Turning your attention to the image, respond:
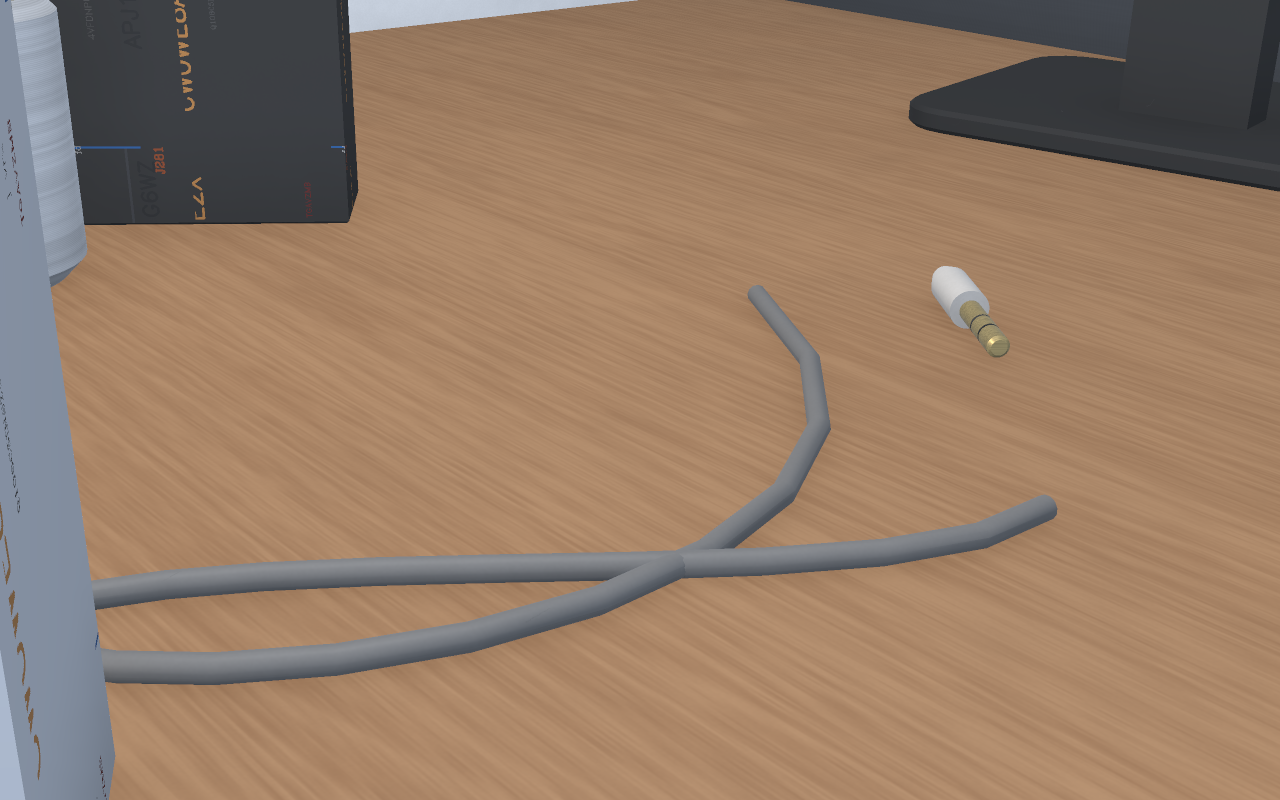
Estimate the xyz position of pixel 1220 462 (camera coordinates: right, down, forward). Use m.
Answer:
(0.135, 0.015, 0.358)

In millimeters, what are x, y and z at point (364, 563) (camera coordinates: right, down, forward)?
(-53, 31, 296)

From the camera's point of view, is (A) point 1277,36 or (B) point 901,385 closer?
(B) point 901,385

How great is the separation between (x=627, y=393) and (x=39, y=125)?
188 mm

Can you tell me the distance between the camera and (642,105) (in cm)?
70.5

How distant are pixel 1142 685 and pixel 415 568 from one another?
135 millimetres

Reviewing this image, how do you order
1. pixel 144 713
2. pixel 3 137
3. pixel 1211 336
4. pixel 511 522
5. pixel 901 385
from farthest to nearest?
pixel 1211 336
pixel 901 385
pixel 511 522
pixel 144 713
pixel 3 137

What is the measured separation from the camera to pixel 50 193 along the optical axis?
442 millimetres

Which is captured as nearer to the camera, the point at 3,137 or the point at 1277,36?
the point at 3,137

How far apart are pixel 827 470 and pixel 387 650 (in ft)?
0.400

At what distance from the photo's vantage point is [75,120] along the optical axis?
50.2 centimetres

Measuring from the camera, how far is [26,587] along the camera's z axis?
0.600 ft

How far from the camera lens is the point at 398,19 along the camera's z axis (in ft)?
3.055

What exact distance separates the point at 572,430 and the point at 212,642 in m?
0.114

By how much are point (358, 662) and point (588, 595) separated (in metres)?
0.044

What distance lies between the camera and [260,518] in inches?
12.74

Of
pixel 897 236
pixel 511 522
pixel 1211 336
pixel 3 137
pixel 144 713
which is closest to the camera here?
pixel 3 137

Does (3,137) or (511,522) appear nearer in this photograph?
(3,137)

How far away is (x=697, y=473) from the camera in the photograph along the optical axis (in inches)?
13.68

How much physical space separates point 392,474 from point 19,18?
18.4cm

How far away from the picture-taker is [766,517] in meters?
0.322

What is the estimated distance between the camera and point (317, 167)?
51.5 centimetres

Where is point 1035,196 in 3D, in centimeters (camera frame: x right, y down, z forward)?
(14.7, -7.6, 57.2)
